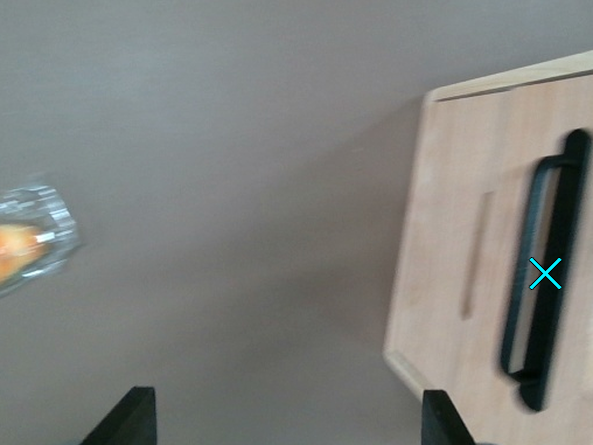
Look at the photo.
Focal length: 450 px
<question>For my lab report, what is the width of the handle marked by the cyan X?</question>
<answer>0.036 meters</answer>
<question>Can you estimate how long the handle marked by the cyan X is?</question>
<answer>0.181 meters</answer>
